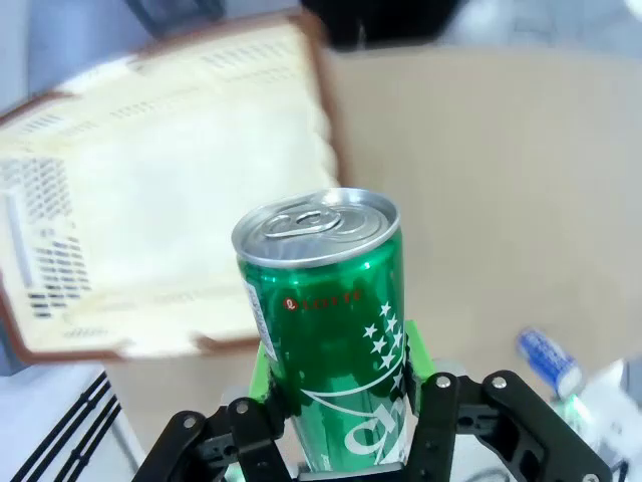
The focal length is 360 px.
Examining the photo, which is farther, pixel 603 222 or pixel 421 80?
pixel 603 222

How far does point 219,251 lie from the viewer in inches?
18.46

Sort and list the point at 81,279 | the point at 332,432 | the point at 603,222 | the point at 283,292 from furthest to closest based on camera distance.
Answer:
the point at 603,222 > the point at 81,279 > the point at 332,432 > the point at 283,292

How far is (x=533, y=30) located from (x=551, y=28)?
0.383 ft

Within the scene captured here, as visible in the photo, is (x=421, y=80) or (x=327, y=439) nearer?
(x=327, y=439)

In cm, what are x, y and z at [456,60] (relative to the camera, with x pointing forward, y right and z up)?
(42.9, 18.4, 25.4)

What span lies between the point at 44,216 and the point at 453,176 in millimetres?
539

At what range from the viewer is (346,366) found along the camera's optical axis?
0.115 meters

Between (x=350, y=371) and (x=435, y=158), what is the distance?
402 millimetres

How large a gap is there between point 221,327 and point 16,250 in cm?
25.5

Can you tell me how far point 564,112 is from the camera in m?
0.445

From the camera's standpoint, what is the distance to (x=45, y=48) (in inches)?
44.39

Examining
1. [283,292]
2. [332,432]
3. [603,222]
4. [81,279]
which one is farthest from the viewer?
[603,222]

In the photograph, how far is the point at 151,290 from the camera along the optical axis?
1.560ft

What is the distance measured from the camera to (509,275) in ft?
1.625

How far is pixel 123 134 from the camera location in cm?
43.1

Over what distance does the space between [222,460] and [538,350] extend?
1.798ft

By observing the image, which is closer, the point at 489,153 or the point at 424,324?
the point at 489,153

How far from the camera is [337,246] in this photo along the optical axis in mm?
104

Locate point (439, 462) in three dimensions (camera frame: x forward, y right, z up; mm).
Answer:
(82, 32, -58)

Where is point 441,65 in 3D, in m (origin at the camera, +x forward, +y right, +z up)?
(0.431, 0.162, 0.244)

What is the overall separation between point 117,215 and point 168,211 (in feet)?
0.263

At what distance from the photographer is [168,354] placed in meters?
0.290
